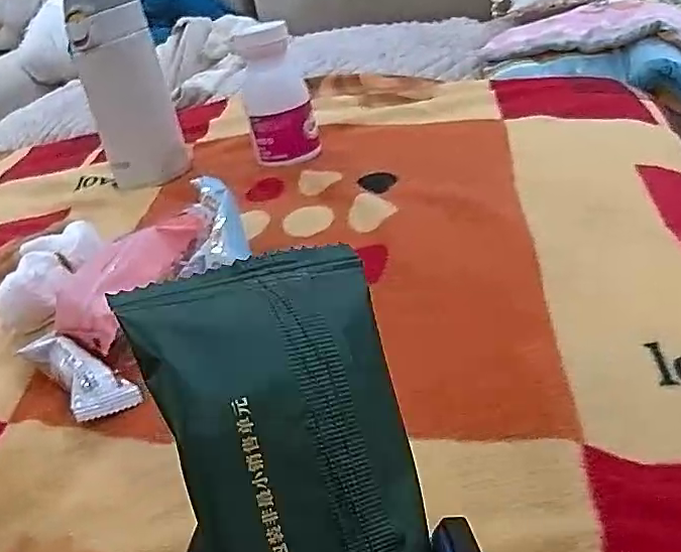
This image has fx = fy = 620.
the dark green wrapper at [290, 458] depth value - 10 cm
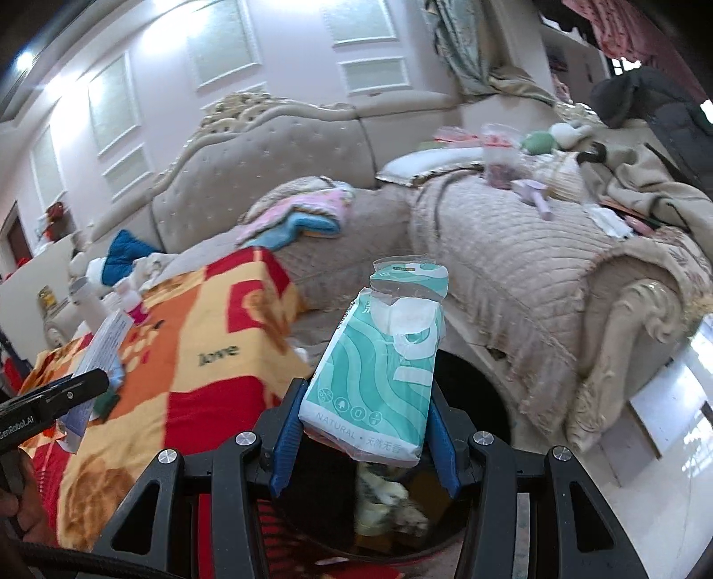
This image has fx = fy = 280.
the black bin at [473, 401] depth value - 22 cm
